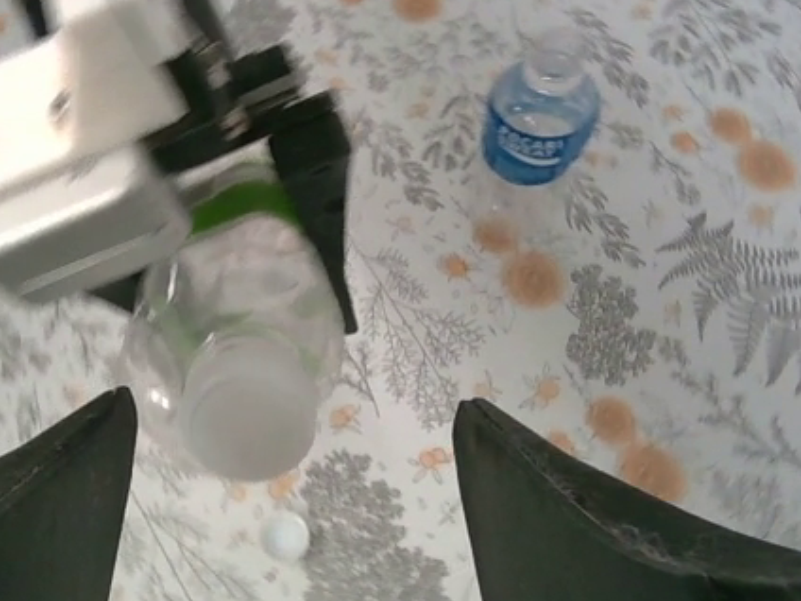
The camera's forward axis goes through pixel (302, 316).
Q: Relative to the camera, what is the 3D location of the blue-labelled bottle? Give three values in inches along the axes x right, y forward, z up.
A: 5.2, 16.3, 4.1
